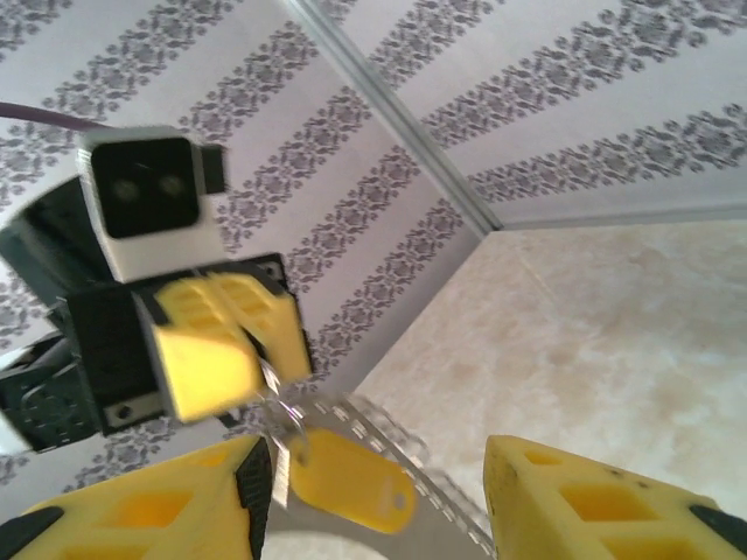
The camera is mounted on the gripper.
**Question:** how wide would u say the key near <346, 477> is
**Answer:** 2.1 cm

